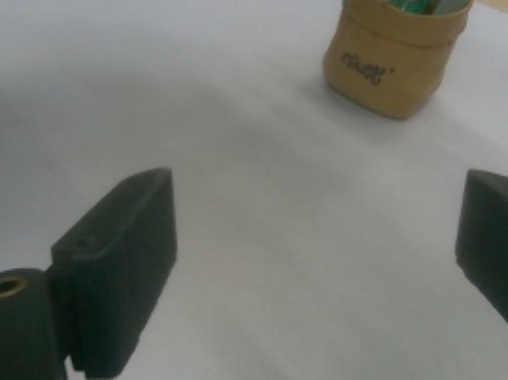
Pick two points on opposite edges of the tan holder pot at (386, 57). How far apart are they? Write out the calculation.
Real size ≈ 7.4 cm
Edges: (338, 23), (445, 65)
Size in the image = √((445 - 338)² + (65 - 23)²) = 115 px
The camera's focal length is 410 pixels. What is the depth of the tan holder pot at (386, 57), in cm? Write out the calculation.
Depth = focal length · real size / size in the image = 410 · 7.4 / 115 = 26.4 cm
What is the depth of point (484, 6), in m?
0.419
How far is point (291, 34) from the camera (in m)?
0.359
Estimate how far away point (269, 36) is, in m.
0.356
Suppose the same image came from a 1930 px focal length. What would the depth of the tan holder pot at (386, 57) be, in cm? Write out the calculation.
Depth = focal length · real size / size in the image = 1930 · 7.4 / 115 = 124.2 cm
